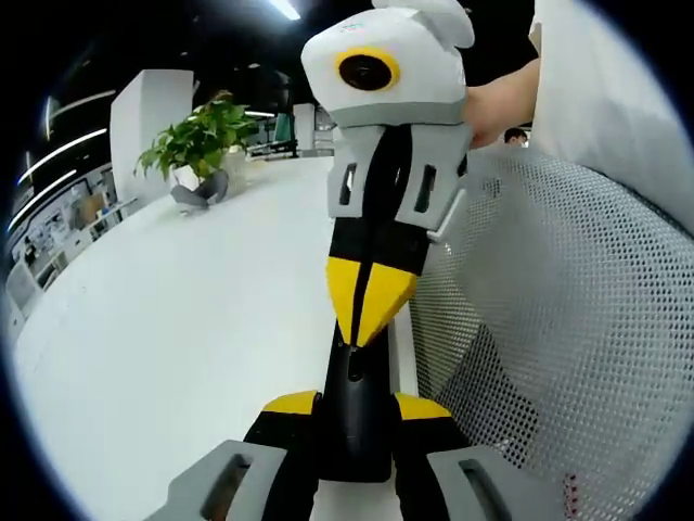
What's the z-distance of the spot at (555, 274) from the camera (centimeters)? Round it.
The depth is 11cm.
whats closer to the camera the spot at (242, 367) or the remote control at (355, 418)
Looks like the remote control at (355, 418).
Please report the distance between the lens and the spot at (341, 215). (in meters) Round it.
Around 0.12m.
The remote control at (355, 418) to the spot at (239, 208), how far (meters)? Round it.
That's roughly 0.48m.
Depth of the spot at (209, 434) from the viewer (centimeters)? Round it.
9cm or so.
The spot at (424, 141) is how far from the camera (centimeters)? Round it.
Depth: 10cm.
